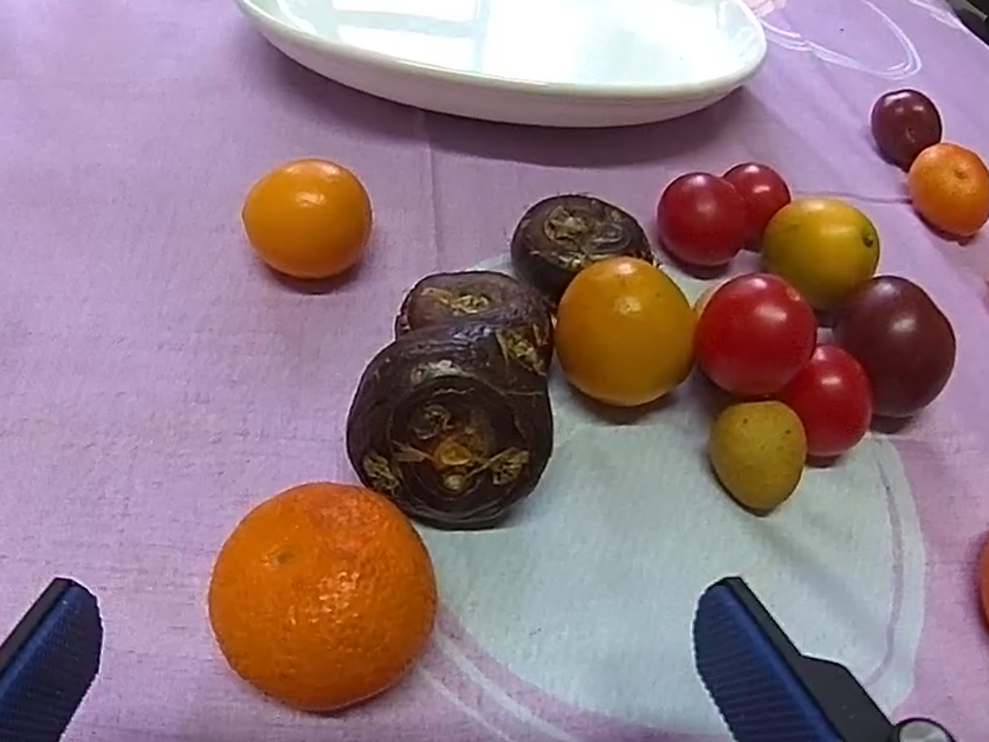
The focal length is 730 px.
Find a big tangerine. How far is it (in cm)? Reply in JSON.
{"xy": [324, 595], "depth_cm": 12.1}
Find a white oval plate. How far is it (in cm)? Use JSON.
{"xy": [502, 15], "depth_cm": 33.1}
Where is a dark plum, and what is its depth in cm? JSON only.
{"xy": [898, 343], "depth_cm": 16.8}
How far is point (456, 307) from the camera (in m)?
0.183
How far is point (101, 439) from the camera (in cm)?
17.6
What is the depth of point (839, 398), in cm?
16.3
